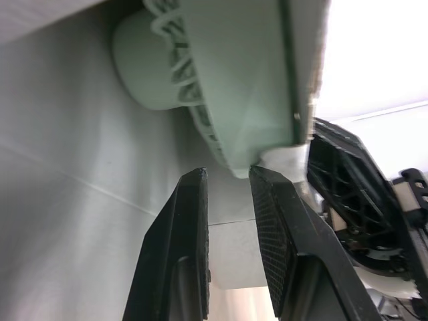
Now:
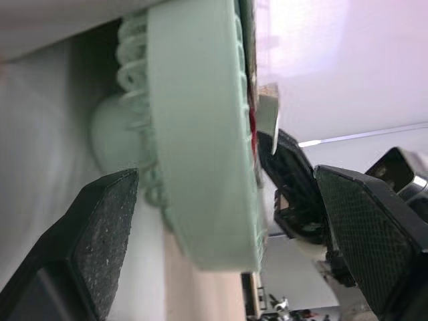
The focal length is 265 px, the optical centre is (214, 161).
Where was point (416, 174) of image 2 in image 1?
out of view
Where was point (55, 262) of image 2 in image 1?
on the gripper
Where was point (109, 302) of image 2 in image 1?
on the gripper
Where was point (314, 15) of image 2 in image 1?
out of view
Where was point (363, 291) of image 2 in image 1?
on the gripper
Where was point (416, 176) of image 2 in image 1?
out of view
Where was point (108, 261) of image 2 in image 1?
on the gripper
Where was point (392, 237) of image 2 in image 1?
on the gripper
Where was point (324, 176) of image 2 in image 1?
on the gripper
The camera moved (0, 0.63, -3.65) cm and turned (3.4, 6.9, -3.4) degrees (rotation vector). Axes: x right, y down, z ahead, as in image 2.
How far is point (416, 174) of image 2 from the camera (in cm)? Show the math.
Match in image 1: out of view, so can't triangulate
Depth by eye ≈ 15.9 cm
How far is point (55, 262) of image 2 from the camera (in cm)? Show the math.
Match in image 1: it moves with the camera, so can't triangulate
Depth by eye ≈ 5.5 cm
